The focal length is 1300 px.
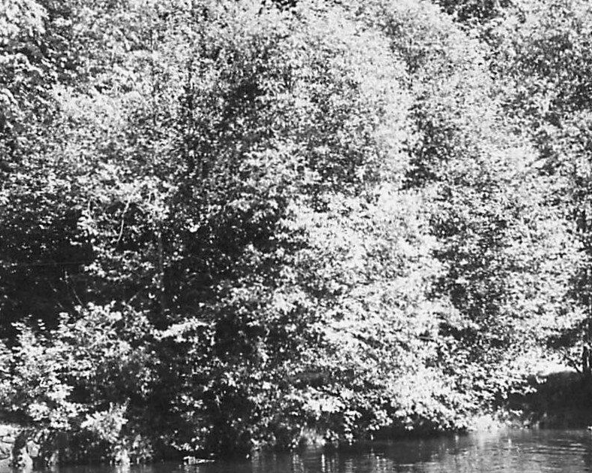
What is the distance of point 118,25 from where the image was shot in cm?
4021

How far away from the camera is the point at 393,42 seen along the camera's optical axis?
43.7 m

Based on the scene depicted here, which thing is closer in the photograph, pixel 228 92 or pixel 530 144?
pixel 228 92

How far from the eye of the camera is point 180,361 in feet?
110

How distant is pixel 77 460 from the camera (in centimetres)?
3217

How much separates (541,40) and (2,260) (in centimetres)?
2293

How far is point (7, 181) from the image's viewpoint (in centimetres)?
3778

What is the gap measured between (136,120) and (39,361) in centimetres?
709

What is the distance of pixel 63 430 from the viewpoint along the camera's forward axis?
105 feet

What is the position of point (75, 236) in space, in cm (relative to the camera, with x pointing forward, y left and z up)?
(3742, 637, 0)

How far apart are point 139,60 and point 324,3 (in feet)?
21.9

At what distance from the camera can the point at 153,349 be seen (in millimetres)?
33408

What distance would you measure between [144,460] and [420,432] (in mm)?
11067

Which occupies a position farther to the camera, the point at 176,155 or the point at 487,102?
the point at 487,102

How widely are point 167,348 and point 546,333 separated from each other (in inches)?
636

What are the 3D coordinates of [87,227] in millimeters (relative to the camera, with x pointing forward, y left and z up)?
(34360, 5522, 237)

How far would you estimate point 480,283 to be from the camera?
1687 inches

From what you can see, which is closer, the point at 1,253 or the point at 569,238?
the point at 1,253

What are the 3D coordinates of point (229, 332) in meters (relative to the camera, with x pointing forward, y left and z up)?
(33.78, 1.73, -2.51)

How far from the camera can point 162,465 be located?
3190cm

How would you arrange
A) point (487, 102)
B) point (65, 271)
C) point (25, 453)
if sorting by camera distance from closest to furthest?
point (25, 453) < point (65, 271) < point (487, 102)

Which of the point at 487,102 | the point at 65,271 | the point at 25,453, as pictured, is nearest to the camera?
the point at 25,453

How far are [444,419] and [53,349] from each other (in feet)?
43.2
